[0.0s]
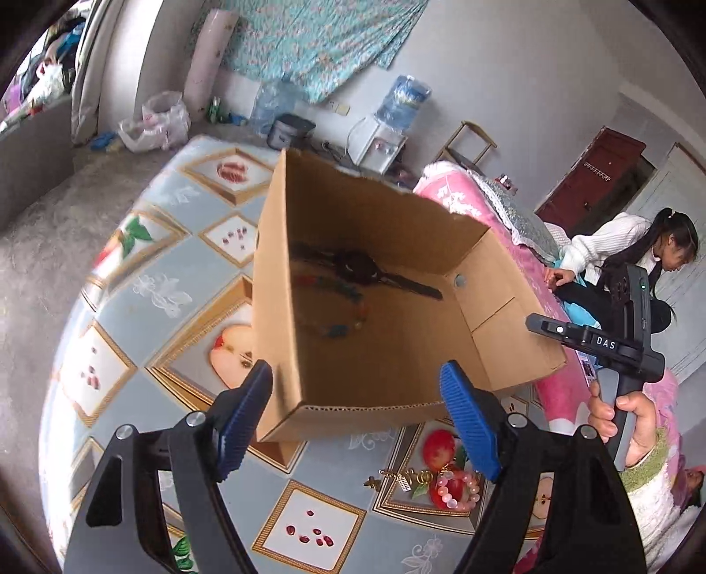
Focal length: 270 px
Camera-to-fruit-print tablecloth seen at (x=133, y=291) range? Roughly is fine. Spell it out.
Nineteen centimetres.

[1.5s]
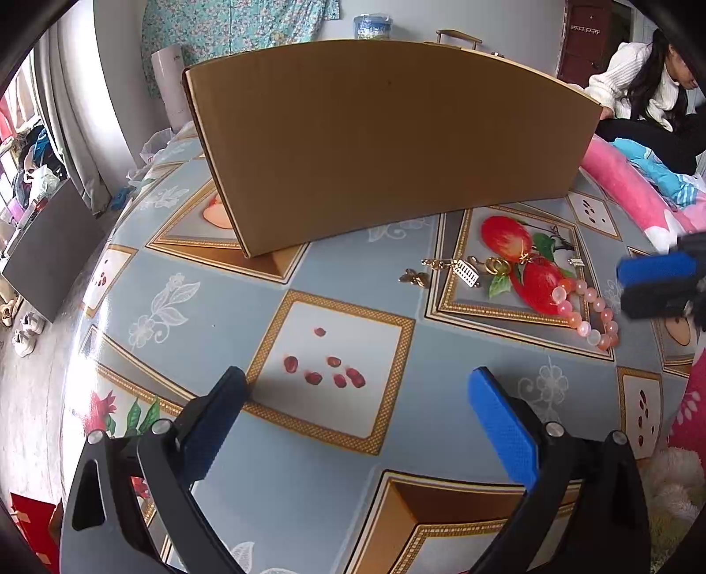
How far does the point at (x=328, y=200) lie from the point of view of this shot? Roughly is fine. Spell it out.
Fifteen centimetres.

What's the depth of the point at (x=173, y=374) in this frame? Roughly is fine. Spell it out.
Twelve centimetres.

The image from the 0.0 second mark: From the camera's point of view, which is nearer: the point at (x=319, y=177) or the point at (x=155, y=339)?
The point at (x=155, y=339).

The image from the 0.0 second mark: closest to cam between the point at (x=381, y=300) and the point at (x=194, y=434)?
The point at (x=194, y=434).

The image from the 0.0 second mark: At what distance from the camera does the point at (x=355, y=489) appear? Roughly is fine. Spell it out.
Eighteen centimetres.

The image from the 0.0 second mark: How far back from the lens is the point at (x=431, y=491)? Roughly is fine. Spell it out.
Twenty-one centimetres.

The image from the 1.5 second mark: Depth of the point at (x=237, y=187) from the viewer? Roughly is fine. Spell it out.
Twelve centimetres.

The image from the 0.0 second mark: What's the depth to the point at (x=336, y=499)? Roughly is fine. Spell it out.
Seventeen centimetres.

